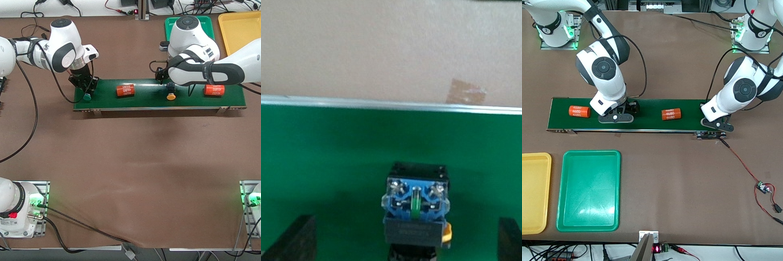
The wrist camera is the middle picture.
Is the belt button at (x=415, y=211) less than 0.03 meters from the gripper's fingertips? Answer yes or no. yes
